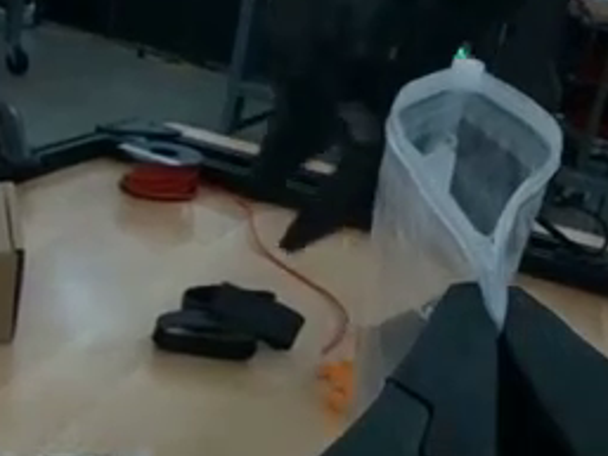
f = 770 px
the point at [351, 294] distance from lens: 22 in.
nearer item, the point at [24, 383] vs the point at [412, 417]: The point at [412, 417].
closer one (the point at [74, 336], the point at [233, 275]): The point at [74, 336].
depth of the point at [17, 168]: 25 in.
depth reading for the point at [393, 38]: 13 in.
